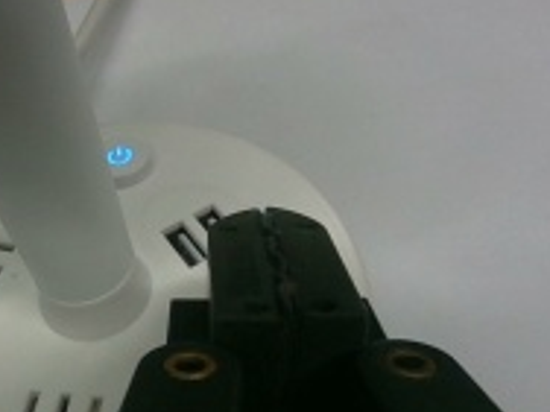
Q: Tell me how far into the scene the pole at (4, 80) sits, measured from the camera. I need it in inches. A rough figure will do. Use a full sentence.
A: From the lens, the pole at (4, 80) is about 3 inches away.
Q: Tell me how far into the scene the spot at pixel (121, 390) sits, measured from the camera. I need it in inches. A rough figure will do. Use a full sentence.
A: From the lens, the spot at pixel (121, 390) is about 5 inches away.
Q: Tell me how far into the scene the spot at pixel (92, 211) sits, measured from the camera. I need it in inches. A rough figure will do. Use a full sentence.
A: From the lens, the spot at pixel (92, 211) is about 4 inches away.
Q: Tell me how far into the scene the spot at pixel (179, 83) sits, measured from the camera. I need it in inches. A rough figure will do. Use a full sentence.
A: From the lens, the spot at pixel (179, 83) is about 9 inches away.
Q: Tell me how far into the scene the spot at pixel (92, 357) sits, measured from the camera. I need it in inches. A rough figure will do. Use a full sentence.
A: From the lens, the spot at pixel (92, 357) is about 5 inches away.
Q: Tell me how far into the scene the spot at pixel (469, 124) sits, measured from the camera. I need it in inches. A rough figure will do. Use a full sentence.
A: From the lens, the spot at pixel (469, 124) is about 8 inches away.
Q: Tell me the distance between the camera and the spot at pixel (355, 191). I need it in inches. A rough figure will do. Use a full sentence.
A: From the lens, the spot at pixel (355, 191) is about 8 inches away.
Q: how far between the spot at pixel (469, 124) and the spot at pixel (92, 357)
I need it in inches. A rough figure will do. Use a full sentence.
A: The real-world distance between the spot at pixel (469, 124) and the spot at pixel (92, 357) is approximately 6 inches.
